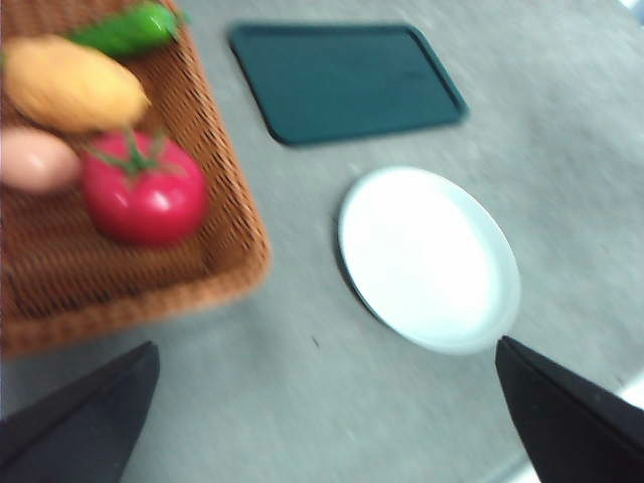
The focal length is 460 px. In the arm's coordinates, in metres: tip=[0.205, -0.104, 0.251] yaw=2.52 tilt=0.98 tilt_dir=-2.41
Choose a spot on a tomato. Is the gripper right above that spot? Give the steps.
Tomato: pixel (143, 190)
Where the gripper would land: (229, 471)
Offset right in the picture ≈ -0.084 m
Offset up in the picture ≈ 0.149 m
Picture right, in the arm's axes = (cos(yaw), sin(yaw)) = (cos(2.52), sin(2.52)) = (-0.813, 0.582)
Picture up, in the arm's axes = (-sin(yaw), cos(yaw)) = (-0.582, -0.813)
Move = offset right × picture right + offset up × picture up = -0.084 × (-0.813, 0.582) + 0.149 × (-0.582, -0.813) = (-0.018, -0.170) m
Target = tip + move = (0.205, -0.104) + (-0.018, -0.170) = (0.187, -0.274) m
Length of the move = √((-0.018)² + (-0.170)²) = 0.171 m
Lined up (within 0.02 m)? 0.171 ≥ 0.02, so no
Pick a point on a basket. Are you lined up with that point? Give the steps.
Basket: pixel (217, 253)
Where the gripper would land: (229, 471)
Offset right in the picture ≈ -0.030 m
Offset up in the picture ≈ 0.147 m
Picture right, in the arm's axes = (cos(yaw), sin(yaw)) = (cos(2.52), sin(2.52)) = (-0.813, 0.582)
Picture up, in the arm's axes = (-sin(yaw), cos(yaw)) = (-0.582, -0.813)
Move = offset right × picture right + offset up × picture up = -0.030 × (-0.813, 0.582) + 0.147 × (-0.582, -0.813) = (-0.061, -0.137) m
Target = tip + move = (0.205, -0.104) + (-0.061, -0.137) = (0.144, -0.241) m
Length of the move = √((-0.061)² + (-0.137)²) = 0.150 m
Lined up (within 0.02 m)? 0.150 ≥ 0.02, so no
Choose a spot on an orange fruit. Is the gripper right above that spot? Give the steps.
Orange fruit: pixel (72, 86)
Where the gripper would land: (229, 471)
Offset right in the picture ≈ -0.148 m
Offset up in the picture ≈ 0.232 m
Picture right, in the arm's axes = (cos(yaw), sin(yaw)) = (cos(2.52), sin(2.52)) = (-0.813, 0.582)
Picture up, in the arm's axes = (-sin(yaw), cos(yaw)) = (-0.582, -0.813)
Move = offset right × picture right + offset up × picture up = -0.148 × (-0.813, 0.582) + 0.232 × (-0.582, -0.813) = (-0.015, -0.275) m
Target = tip + move = (0.205, -0.104) + (-0.015, -0.275) = (0.190, -0.379) m
Length of the move = √((-0.015)² + (-0.275)²) = 0.275 m
Lined up (within 0.02 m)? 0.275 ≥ 0.02, so no
